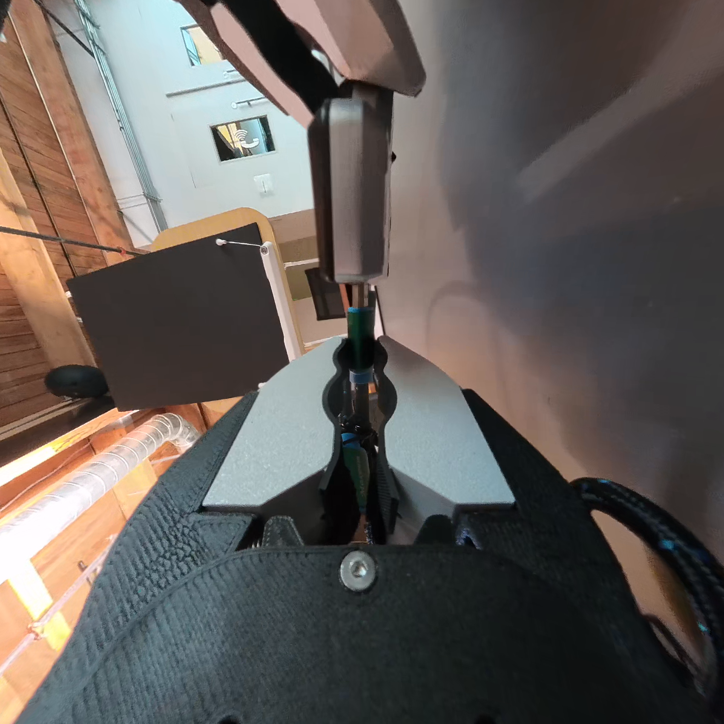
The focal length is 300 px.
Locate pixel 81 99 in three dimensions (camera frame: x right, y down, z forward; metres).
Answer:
(-3.491, -3.266, 3.778)

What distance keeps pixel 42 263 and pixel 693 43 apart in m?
3.858

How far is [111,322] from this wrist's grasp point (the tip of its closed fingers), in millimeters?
677

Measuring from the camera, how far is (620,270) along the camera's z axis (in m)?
0.064

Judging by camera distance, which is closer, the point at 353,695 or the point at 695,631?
the point at 353,695

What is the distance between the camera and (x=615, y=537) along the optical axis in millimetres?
82

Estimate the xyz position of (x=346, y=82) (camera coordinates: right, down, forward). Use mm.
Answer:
(-5, -85, 92)

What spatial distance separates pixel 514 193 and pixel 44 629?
3.286 meters

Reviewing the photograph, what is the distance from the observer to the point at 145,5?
146.36 inches

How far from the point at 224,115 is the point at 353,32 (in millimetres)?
5412

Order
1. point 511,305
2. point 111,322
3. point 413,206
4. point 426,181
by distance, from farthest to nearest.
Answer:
1. point 111,322
2. point 413,206
3. point 426,181
4. point 511,305

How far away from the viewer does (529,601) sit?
4.6 cm

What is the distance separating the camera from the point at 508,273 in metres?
0.105

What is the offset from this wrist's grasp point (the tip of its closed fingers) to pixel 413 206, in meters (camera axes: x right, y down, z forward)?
(0.034, -0.092, 0.055)

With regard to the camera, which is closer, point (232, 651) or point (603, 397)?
point (232, 651)

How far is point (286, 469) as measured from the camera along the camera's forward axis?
71 millimetres

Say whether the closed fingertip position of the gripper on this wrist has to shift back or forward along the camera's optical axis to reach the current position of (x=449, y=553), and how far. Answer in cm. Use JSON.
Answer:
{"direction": "back", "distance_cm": 9.2}

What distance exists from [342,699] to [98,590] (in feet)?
0.144

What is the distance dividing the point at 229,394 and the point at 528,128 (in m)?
0.595

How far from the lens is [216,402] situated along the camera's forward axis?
0.593 metres

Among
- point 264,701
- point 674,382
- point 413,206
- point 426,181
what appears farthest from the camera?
point 413,206

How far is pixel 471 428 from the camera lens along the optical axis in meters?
0.081

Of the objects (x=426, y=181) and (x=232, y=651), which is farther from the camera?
(x=426, y=181)

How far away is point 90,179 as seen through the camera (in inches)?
140.38

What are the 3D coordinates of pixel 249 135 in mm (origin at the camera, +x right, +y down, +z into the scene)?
(-1524, -3072, 4128)

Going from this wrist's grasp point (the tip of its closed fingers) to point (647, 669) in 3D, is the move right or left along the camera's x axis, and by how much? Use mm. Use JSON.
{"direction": "right", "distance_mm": 41}

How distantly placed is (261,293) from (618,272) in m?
0.510
